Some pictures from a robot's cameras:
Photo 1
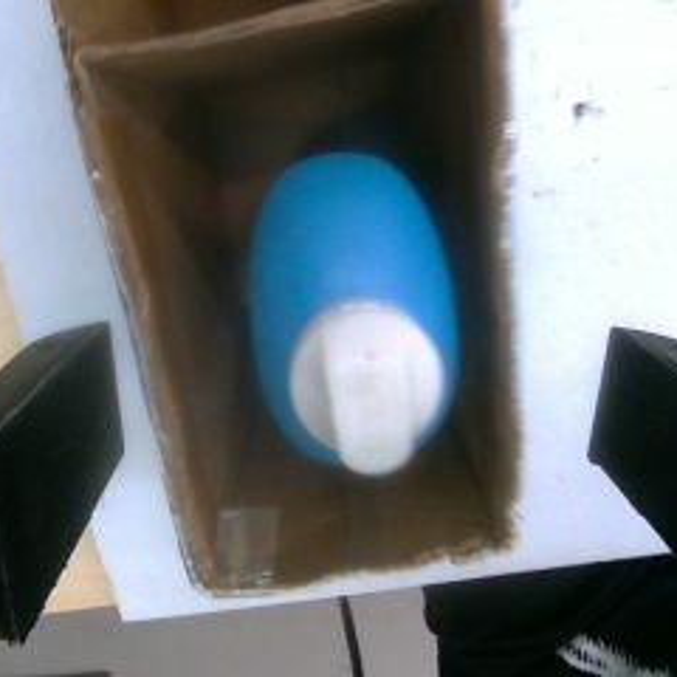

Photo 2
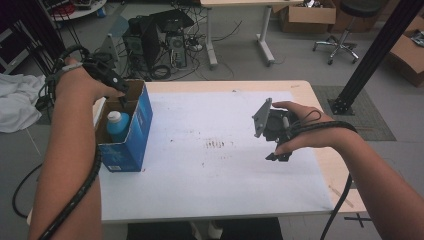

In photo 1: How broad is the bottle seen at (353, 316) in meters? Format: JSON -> {"value_m": 0.054}
